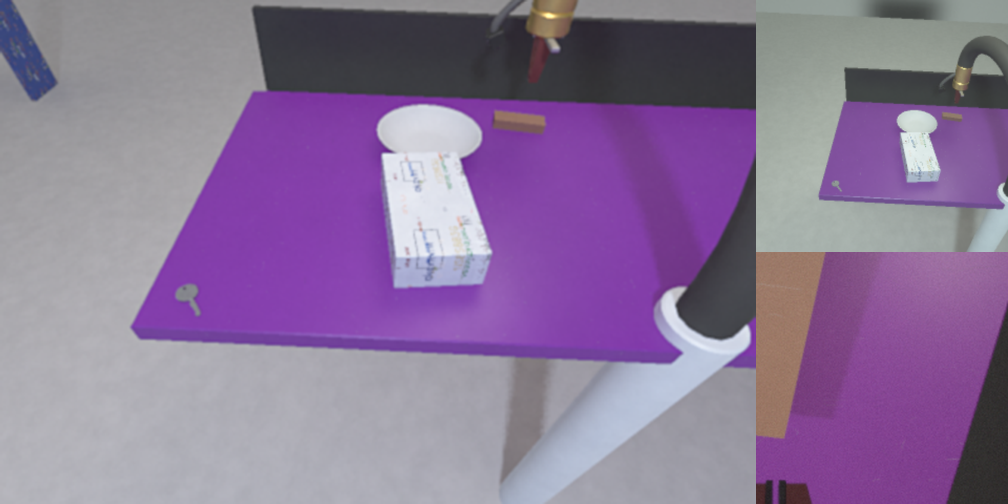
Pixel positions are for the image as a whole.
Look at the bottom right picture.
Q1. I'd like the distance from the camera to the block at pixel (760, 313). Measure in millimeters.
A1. 126 mm.

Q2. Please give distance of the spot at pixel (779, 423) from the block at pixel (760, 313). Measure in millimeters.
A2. 50 mm.

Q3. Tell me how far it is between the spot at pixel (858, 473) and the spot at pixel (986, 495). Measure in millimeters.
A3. 281 mm.

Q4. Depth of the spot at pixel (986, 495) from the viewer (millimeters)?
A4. 451 mm.

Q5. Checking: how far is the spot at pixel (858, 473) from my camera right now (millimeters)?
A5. 205 mm.

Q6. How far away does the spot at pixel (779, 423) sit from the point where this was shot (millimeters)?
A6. 154 mm.

